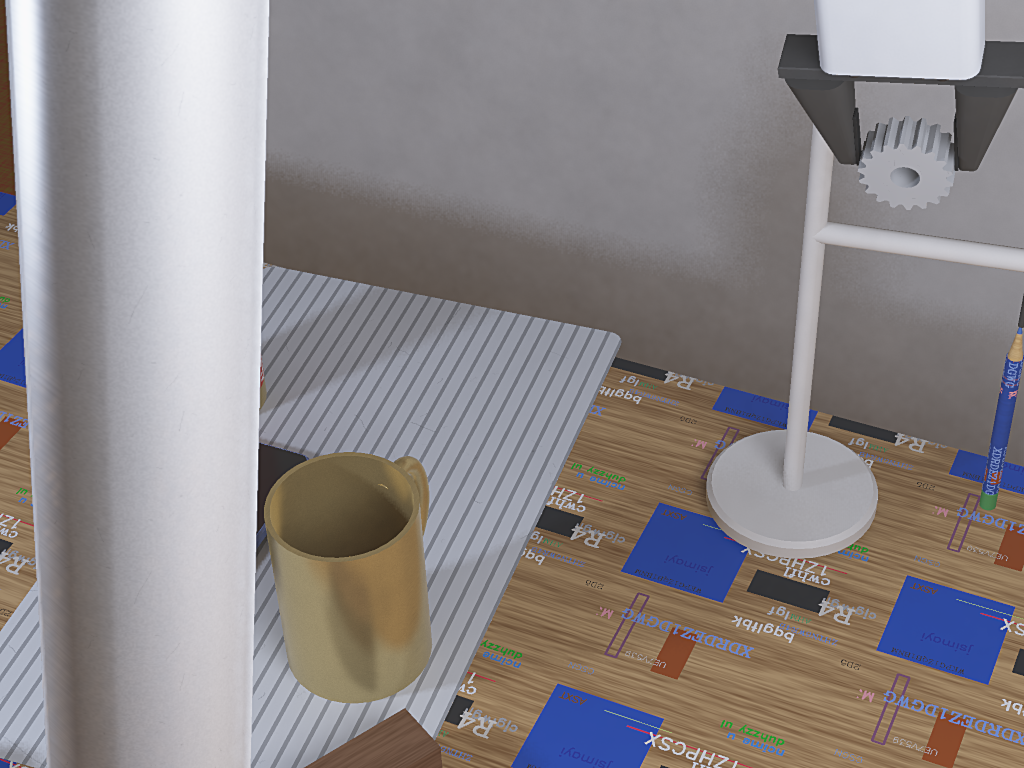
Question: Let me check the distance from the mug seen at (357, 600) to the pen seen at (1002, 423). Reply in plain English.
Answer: They're about 36.4 centimetres apart.

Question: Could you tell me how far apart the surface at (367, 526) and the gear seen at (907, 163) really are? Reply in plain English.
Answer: Approximately 40.7 centimetres.

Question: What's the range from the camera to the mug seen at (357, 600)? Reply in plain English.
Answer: That's 99.0 centimetres.

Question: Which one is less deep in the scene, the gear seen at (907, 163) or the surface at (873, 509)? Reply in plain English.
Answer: The nearer one is the gear seen at (907, 163).

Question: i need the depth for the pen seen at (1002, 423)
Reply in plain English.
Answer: 104.5 centimetres or so.

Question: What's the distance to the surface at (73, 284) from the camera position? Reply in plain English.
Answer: It's 43.0 centimetres away.

